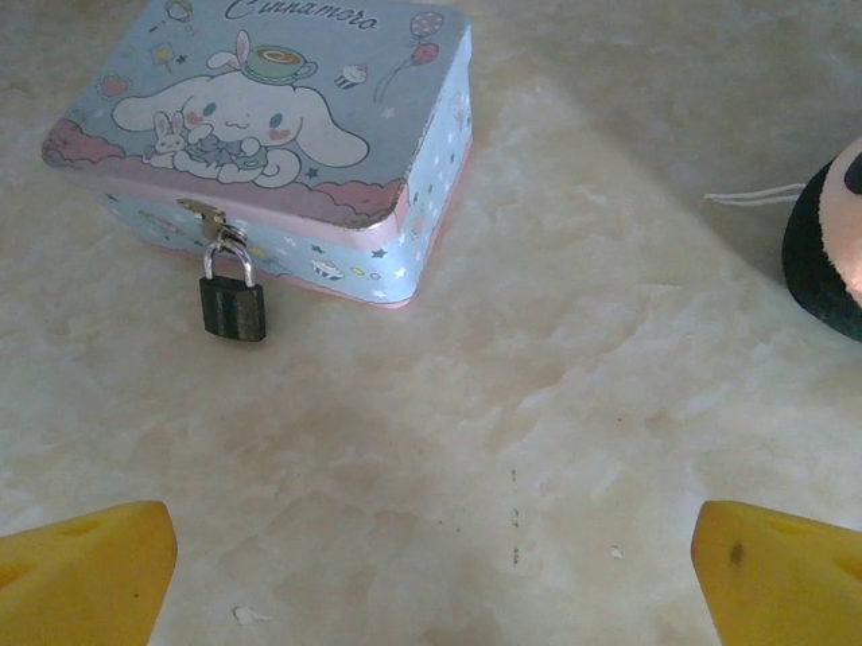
The pastel tin at (310, 120) sits 228 millimetres from the camera.
The maximum extent of the padlock at (232, 302) is roughly 50 millimetres.
The pastel tin at (310, 120) and the padlock at (232, 302) sit about 92 millimetres from each other.
